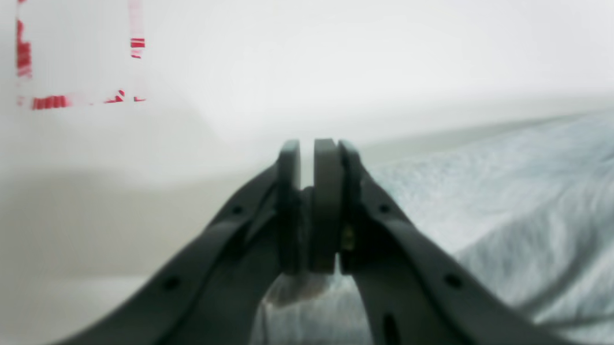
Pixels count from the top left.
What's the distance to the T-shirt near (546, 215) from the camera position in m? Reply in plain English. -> The distance from the camera to the T-shirt near (546, 215) is 0.191 m.
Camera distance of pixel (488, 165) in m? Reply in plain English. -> From the viewpoint of this photo, pixel (488, 165) is 0.199 m away.
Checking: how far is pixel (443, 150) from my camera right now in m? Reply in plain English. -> The distance from the camera to pixel (443, 150) is 0.203 m.
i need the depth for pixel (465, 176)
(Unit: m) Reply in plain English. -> Seen from the camera, pixel (465, 176) lies at a depth of 0.197 m.
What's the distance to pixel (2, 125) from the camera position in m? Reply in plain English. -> The camera sees pixel (2, 125) at a depth of 0.217 m.
